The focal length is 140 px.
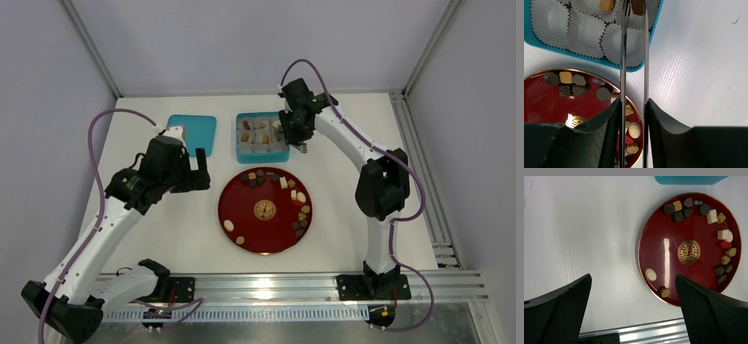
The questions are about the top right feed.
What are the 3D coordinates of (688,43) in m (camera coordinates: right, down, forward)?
(0.090, -0.070, 0.237)

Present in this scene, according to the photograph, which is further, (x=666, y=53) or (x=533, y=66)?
(x=533, y=66)

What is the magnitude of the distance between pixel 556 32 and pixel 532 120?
21.5 centimetres

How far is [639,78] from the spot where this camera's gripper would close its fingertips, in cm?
12.0

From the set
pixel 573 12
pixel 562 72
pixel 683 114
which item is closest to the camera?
pixel 573 12

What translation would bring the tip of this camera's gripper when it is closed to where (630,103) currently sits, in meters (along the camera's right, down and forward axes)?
(-0.009, 0.021, 0.121)

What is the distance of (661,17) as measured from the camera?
22.5 centimetres

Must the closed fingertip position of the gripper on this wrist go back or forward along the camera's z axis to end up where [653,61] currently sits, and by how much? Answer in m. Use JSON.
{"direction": "forward", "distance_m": 0.103}

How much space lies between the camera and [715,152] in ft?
0.100

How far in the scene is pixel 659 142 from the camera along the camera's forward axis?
6.7 centimetres

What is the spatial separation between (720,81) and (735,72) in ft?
0.100

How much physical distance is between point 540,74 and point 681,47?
10.34 inches

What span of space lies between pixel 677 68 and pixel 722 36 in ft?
0.296

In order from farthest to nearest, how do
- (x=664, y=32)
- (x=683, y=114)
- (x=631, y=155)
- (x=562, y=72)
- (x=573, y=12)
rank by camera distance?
(x=631, y=155), (x=683, y=114), (x=562, y=72), (x=664, y=32), (x=573, y=12)

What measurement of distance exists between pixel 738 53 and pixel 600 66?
24.9 centimetres

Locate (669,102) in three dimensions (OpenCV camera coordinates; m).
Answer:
(0.068, 0.039, 0.282)

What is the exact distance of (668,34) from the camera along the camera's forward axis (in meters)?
0.234

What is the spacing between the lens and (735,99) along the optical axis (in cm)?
27.2

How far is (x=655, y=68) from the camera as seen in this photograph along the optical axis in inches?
10.10

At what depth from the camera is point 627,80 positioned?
269 millimetres

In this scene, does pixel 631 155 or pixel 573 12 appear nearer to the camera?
pixel 573 12

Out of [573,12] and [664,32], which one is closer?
[573,12]

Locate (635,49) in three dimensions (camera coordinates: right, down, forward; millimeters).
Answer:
(-1, -60, 241)

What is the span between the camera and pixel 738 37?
229 mm

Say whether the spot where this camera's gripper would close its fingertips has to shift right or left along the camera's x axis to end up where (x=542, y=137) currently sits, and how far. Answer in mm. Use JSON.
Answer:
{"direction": "left", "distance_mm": 20}

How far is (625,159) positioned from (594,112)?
0.139 metres

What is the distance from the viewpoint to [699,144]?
34mm
